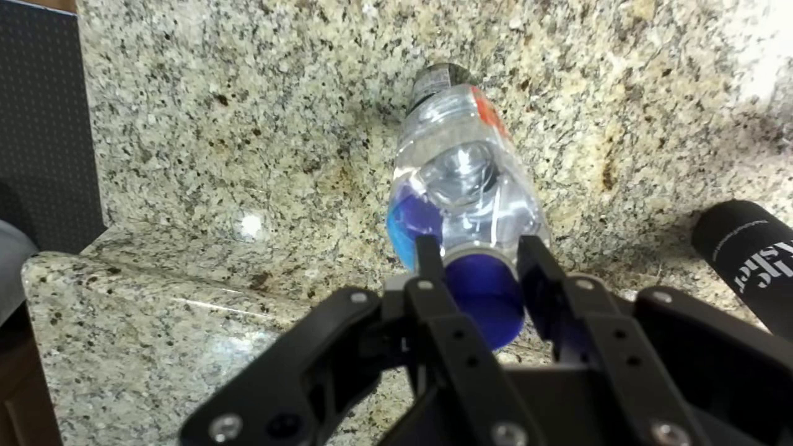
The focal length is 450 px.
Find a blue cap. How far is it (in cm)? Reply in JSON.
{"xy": [483, 285], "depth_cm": 15.4}
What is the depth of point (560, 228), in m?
0.477
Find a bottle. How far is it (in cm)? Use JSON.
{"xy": [463, 200], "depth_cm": 18.9}
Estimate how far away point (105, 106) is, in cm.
43.8
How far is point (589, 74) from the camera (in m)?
0.400
